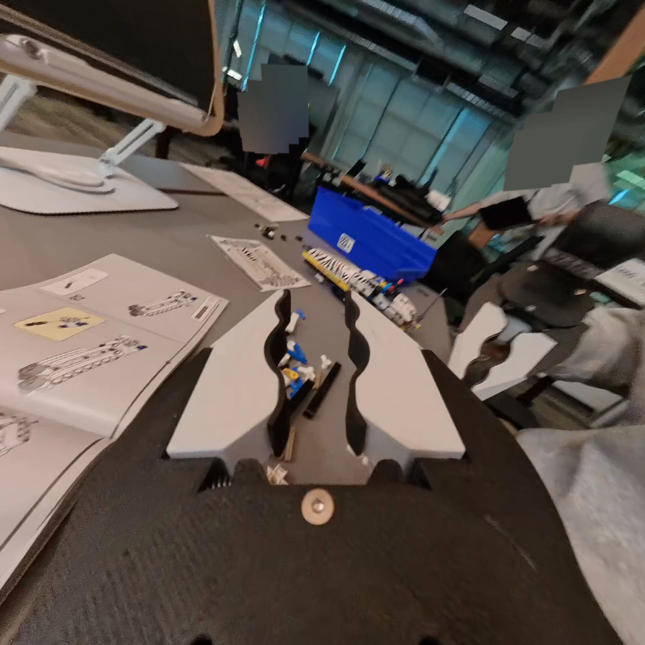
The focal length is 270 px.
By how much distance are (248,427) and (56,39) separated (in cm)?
36.8

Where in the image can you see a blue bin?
(366, 230)

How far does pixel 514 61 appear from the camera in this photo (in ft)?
12.587

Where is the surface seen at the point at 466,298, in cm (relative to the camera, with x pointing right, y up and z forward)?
(117.3, 19.9, 221.1)

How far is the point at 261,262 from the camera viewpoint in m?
0.430

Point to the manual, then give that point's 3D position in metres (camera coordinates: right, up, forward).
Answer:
(87, 335), at (-0.160, -0.009, 0.184)

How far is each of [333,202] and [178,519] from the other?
2.220 feet

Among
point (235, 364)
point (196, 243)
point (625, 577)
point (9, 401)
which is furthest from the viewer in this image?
point (196, 243)

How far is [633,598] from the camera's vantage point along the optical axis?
202mm

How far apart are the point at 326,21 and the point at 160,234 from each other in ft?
22.797

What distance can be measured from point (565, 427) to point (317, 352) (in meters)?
3.001

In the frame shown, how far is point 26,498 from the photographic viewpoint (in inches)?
4.14

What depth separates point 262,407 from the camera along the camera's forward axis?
7.4cm

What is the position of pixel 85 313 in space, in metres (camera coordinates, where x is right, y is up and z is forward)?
(-0.178, 0.006, 0.204)

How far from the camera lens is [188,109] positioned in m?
0.348

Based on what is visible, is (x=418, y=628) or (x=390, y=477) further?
(x=390, y=477)

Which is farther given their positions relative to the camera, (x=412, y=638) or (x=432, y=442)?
(x=432, y=442)

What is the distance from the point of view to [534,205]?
216.6cm

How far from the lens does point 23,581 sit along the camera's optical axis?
0.105m

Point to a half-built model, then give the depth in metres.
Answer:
[359, 279], 0.405 metres
